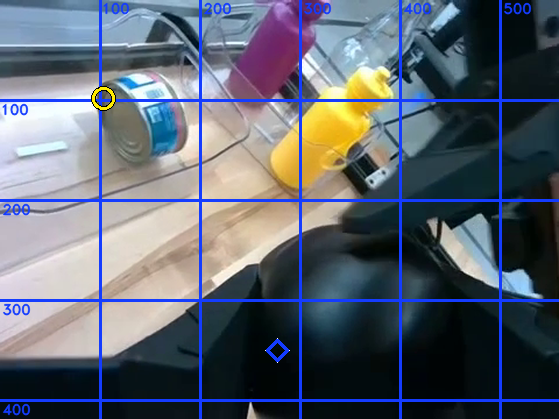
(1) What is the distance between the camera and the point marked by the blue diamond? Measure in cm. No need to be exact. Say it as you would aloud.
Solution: Eight centimetres
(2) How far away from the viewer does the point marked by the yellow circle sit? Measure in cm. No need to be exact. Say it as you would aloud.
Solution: Thirty-eight centimetres
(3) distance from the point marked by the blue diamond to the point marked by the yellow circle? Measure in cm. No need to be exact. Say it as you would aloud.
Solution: Thirty-seven centimetres
